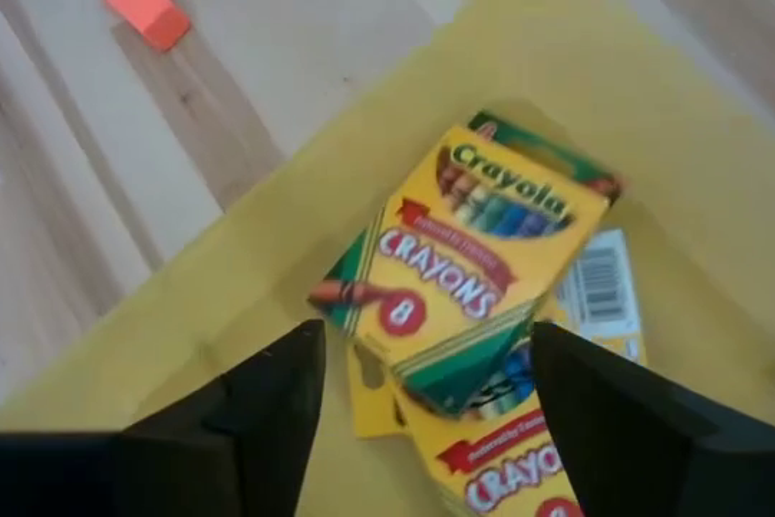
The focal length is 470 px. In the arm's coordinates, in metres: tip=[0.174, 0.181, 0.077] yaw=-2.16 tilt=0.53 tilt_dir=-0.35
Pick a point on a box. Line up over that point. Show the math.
Box: at (437, 286)
Going straight down, the gripper lands at: (438, 339)
Gap right in the image ≈ -0.001 m
Gap up in the image ≈ 0.019 m
Image right, in the arm's axes = (cos(yaw), sin(yaw)) = (cos(-2.16), sin(-2.16)) = (-0.556, -0.831)
Image up, in the arm's axes = (-sin(yaw), cos(yaw)) = (0.831, -0.556)
Move = gap right × image right + gap up × image up = -0.001 × (-0.556, -0.831) + 0.019 × (0.831, -0.556) = (0.016, -0.010) m
Goal = tip + move = (0.174, 0.181) + (0.016, -0.010) = (0.190, 0.171) m
Distance to move = √(0.016² + (-0.010)²) = 0.019 m
Lined up before the move (within 0.02 m)? 0.019 < 0.02, so yes
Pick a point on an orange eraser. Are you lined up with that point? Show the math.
Orange eraser: at (165, 29)
Going straight down, the gripper lands at: (438, 339)
Gap right in the image ≈ -0.133 m
Gap up in the image ≈ 0.150 m
Image right, in the arm's axes = (cos(yaw), sin(yaw)) = (cos(-2.16), sin(-2.16)) = (-0.556, -0.831)
Image up, in the arm's axes = (-sin(yaw), cos(yaw)) = (0.831, -0.556)
Move = gap right × image right + gap up × image up = -0.133 × (-0.556, -0.831) + 0.150 × (0.831, -0.556) = (0.199, 0.027) m
Goal = tip + move = (0.174, 0.181) + (0.199, 0.027) = (0.373, 0.208) m
Distance to move = √(0.199² + 0.027²) = 0.201 m
Lined up (within 0.02 m)? 0.201 ≥ 0.02, so no
